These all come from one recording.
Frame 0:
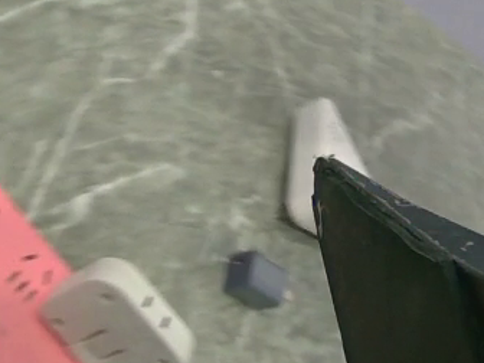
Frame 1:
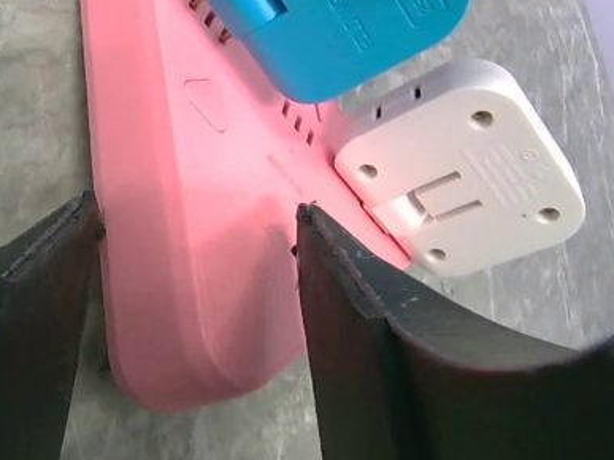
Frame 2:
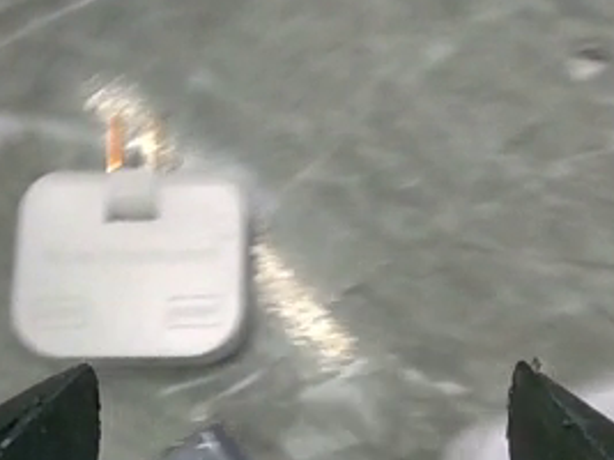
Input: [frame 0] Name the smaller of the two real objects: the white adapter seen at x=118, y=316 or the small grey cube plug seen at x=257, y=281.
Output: the small grey cube plug
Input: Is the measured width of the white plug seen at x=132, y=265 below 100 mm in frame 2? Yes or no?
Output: yes
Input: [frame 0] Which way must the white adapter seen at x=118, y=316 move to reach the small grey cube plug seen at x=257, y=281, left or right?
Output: right
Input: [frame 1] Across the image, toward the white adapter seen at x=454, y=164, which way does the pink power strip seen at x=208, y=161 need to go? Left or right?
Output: right
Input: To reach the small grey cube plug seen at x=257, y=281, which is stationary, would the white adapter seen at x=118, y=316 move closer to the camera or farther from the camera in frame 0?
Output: farther
